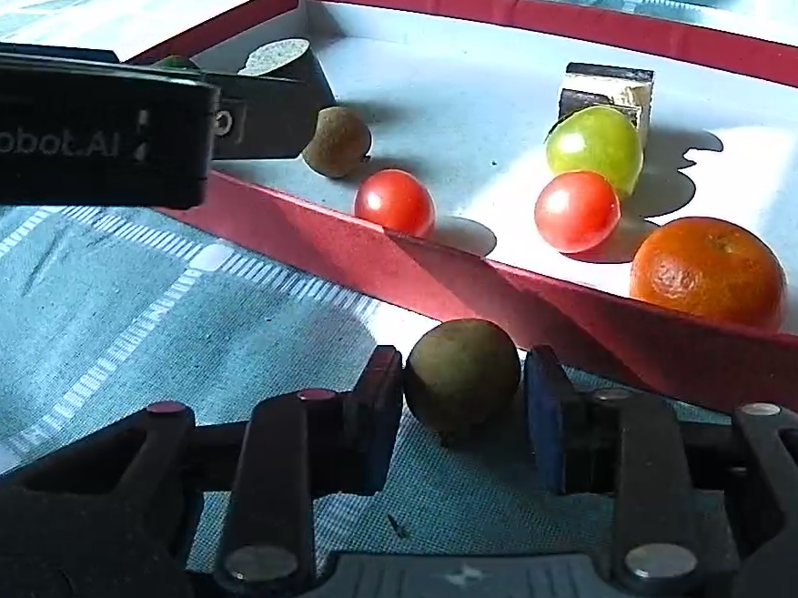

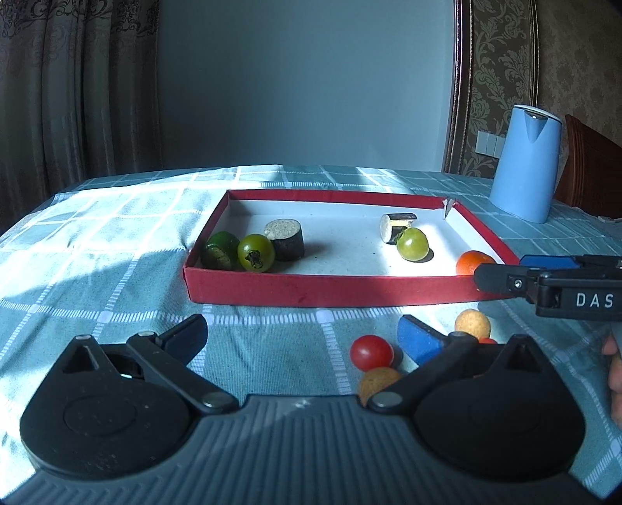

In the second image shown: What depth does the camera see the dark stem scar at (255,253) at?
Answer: 23.9 centimetres
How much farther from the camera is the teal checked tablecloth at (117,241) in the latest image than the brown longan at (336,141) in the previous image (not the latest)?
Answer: 4.4 centimetres
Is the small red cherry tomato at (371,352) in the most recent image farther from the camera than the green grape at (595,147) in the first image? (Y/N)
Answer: N
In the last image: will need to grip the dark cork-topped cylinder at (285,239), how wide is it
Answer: 2.9 centimetres
